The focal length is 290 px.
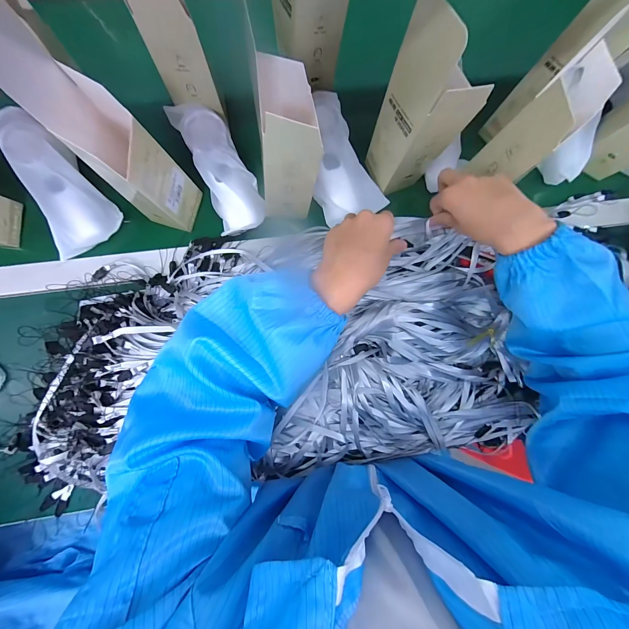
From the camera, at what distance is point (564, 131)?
282 mm

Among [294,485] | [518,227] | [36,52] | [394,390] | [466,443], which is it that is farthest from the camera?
[466,443]

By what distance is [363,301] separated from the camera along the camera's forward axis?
0.40m

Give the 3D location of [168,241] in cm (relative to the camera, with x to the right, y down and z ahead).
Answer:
(-22.0, -11.0, 44.4)

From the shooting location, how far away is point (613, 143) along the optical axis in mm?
423

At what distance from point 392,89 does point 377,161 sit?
0.10 meters

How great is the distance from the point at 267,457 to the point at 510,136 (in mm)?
499

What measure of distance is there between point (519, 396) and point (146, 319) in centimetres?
52.4

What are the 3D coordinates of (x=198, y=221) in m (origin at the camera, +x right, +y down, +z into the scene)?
(-0.173, -0.138, 0.440)

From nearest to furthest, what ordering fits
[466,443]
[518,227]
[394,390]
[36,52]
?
[36,52] < [518,227] < [394,390] < [466,443]

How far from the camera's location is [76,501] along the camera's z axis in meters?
0.39

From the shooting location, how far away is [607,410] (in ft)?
0.88

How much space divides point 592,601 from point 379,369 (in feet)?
0.84

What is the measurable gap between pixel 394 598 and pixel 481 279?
0.37 meters

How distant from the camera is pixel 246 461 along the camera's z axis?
329 mm

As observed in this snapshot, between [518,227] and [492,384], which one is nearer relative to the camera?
[518,227]

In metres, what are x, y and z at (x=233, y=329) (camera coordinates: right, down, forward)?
(-0.084, 0.016, 0.308)

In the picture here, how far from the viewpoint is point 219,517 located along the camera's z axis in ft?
0.81

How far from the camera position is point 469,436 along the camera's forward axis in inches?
16.42

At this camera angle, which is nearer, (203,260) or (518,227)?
(518,227)

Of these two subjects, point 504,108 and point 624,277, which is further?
point 624,277

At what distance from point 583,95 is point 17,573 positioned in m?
1.03

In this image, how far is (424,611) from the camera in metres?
0.18
